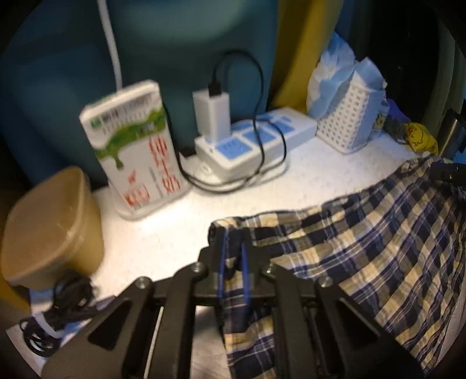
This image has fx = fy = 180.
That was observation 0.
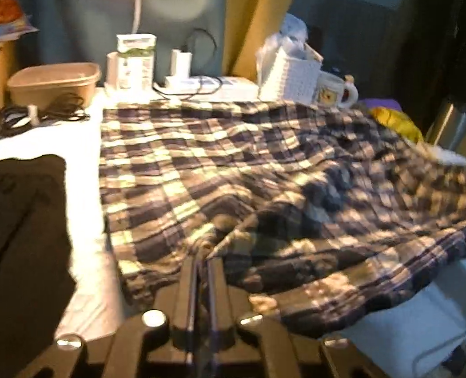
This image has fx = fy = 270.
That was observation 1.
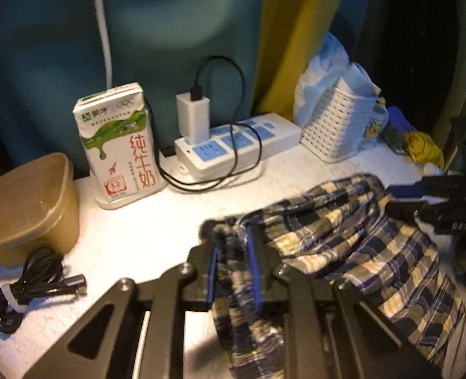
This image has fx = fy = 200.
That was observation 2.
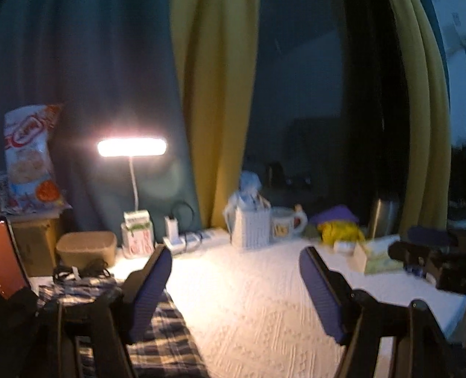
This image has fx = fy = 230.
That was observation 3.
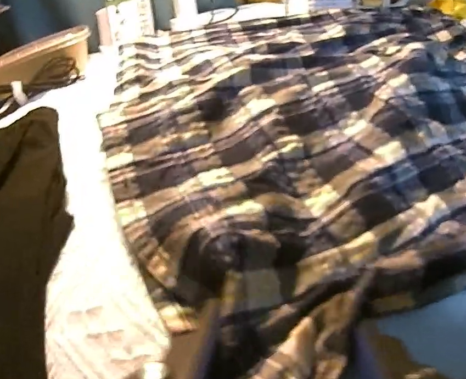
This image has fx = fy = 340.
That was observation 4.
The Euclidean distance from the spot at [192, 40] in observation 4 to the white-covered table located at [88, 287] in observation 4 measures 14 inches.
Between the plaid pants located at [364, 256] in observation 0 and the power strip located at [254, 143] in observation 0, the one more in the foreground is the plaid pants.
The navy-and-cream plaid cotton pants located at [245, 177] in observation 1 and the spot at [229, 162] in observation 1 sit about 4 inches from each other.
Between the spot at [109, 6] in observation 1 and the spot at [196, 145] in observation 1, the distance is 13 inches.
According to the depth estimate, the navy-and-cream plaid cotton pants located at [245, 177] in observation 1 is 10 inches from the camera.
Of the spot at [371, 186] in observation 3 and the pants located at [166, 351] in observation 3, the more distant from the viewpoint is the spot at [371, 186] in observation 3.
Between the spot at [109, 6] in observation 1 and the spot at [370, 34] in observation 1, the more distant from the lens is the spot at [370, 34] in observation 1.
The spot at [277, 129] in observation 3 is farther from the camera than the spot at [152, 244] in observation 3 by 18 inches.
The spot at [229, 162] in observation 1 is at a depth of 13 inches.
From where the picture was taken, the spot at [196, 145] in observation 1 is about 14 inches away.
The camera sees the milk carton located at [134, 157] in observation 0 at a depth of 5 inches.
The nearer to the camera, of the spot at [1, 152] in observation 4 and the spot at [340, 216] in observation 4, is the spot at [340, 216] in observation 4.
